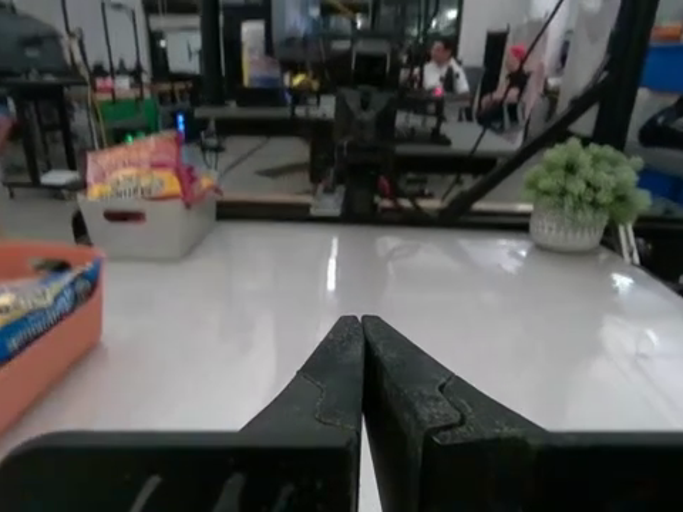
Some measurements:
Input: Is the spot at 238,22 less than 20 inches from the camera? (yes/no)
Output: no
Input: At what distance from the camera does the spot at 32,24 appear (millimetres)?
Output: Looks like 3515 millimetres.
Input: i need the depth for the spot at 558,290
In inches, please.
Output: Approximately 20.9 inches.
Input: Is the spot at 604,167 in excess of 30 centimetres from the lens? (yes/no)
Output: yes
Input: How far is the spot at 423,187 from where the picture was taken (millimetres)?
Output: I'd estimate 1003 millimetres.
